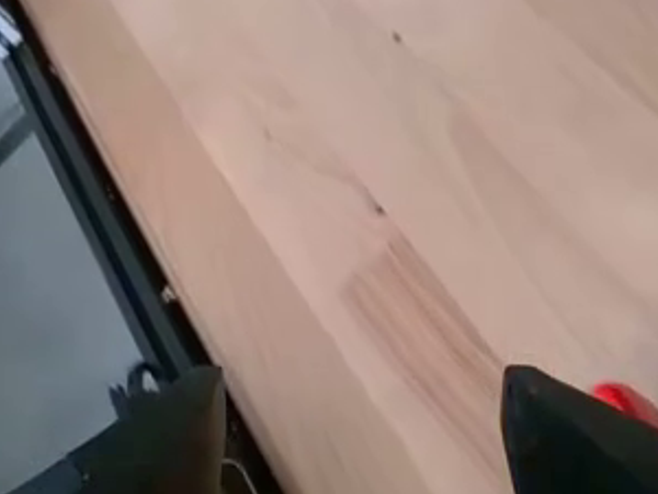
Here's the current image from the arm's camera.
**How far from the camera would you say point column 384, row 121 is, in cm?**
29.8 cm

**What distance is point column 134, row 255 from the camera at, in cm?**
33.8 cm

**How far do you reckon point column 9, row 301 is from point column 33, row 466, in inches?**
15.3 in

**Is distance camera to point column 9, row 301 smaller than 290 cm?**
yes

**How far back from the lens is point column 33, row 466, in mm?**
1451 mm

